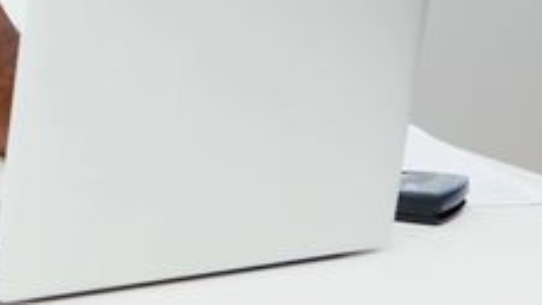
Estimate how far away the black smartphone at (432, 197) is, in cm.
268.5
